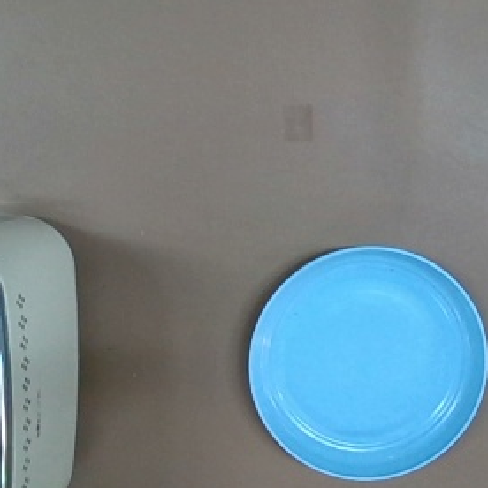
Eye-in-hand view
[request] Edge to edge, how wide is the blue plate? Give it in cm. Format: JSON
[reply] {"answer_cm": 19.7}
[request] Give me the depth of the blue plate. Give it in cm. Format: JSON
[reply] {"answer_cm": 58.0}
